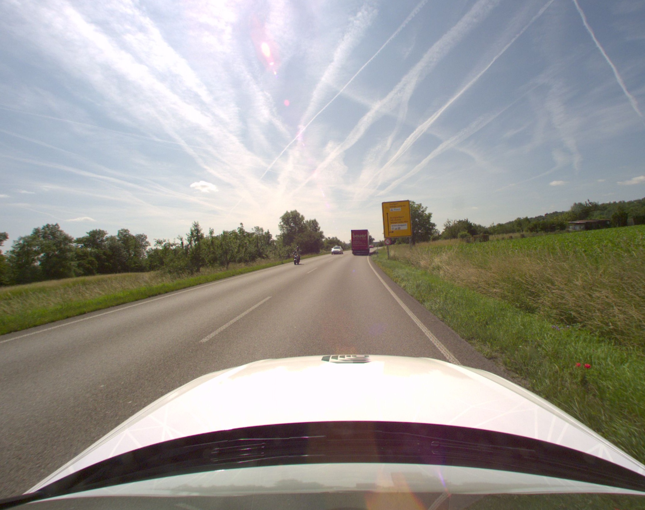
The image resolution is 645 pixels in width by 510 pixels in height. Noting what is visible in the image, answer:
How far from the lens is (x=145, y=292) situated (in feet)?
33.7

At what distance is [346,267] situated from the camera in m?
20.1

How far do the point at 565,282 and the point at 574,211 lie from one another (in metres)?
68.7

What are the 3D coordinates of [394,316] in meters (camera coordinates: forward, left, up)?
(6.21, -1.56, -1.29)

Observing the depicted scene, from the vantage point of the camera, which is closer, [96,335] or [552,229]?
[96,335]

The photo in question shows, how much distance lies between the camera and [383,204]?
26.1 meters

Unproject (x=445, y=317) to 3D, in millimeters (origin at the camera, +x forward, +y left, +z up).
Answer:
(5798, -2510, -1238)

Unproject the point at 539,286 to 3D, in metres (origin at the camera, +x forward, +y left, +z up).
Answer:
(5.77, -4.49, -0.65)

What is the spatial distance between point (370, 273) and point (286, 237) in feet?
176

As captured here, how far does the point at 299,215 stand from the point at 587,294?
221 feet

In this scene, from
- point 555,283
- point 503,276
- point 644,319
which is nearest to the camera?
point 644,319

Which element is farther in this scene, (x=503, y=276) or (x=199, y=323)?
(x=503, y=276)

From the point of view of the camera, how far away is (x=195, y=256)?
2404 centimetres

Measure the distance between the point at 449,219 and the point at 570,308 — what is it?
6337 centimetres

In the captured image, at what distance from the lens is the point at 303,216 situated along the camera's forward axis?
7163 centimetres

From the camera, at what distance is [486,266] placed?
8248 millimetres

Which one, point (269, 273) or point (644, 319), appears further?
point (269, 273)

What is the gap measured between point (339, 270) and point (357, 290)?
8.60 m

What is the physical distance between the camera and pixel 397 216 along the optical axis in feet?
85.0

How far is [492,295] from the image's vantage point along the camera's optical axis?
7.73 m

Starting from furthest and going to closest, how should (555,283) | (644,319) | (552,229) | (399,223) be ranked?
1. (552,229)
2. (399,223)
3. (555,283)
4. (644,319)

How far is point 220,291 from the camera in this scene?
34.8ft

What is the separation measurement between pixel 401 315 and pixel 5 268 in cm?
589
